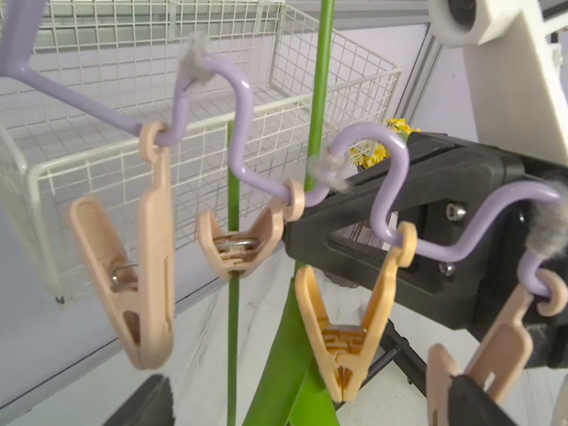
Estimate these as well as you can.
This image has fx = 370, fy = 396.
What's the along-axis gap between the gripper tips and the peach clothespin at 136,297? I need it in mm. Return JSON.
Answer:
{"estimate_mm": 21}
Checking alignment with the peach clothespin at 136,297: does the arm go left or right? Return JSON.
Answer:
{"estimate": "left"}
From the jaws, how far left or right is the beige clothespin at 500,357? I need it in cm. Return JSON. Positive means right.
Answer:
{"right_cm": 6.0}
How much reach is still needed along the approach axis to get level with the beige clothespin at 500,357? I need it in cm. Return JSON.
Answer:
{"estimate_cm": 2.1}
